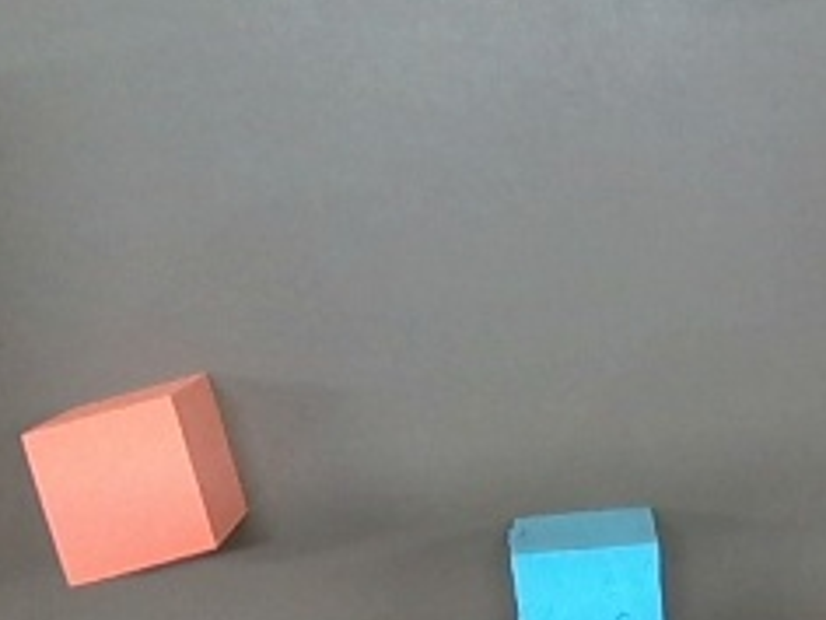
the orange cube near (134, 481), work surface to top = 0.06 m
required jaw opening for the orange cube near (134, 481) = 0.07 m
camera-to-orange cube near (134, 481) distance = 0.51 m
